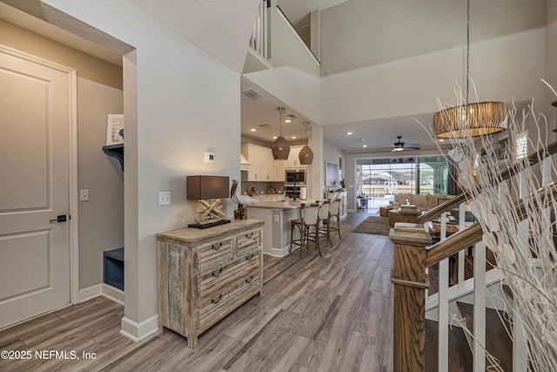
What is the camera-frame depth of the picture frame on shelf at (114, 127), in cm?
276.4
